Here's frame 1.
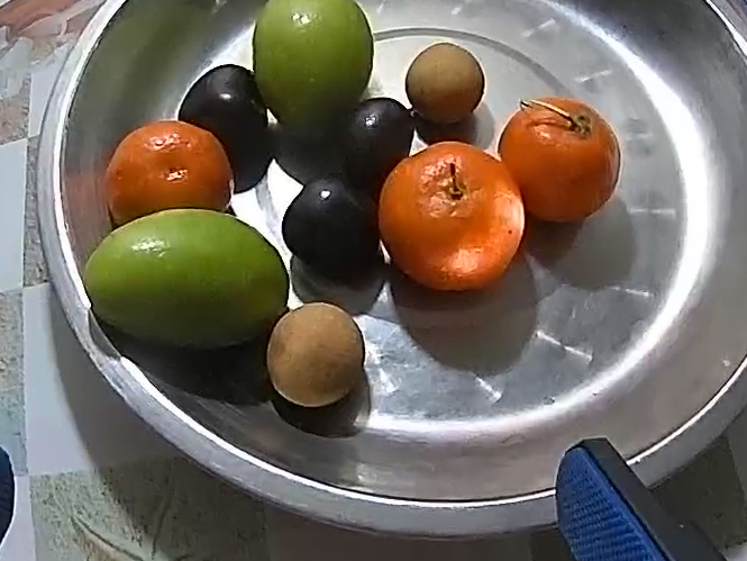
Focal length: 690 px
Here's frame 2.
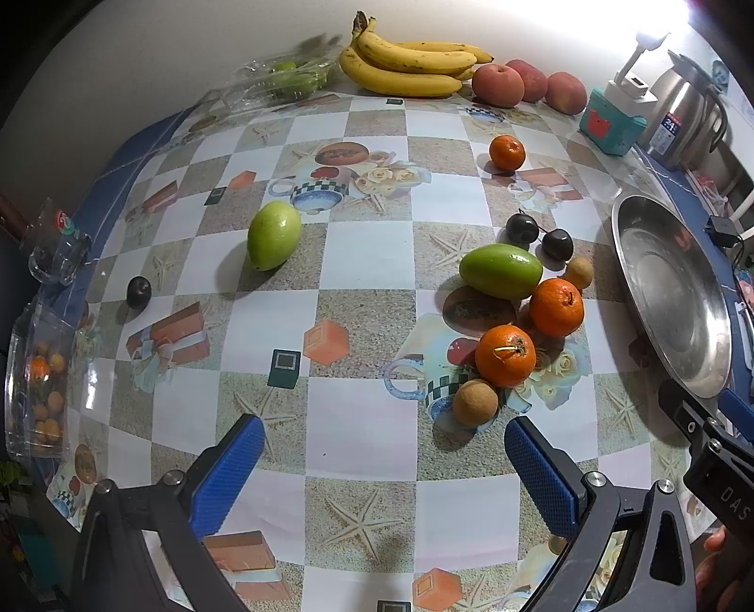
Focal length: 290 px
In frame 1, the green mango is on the left.
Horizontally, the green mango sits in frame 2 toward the right.
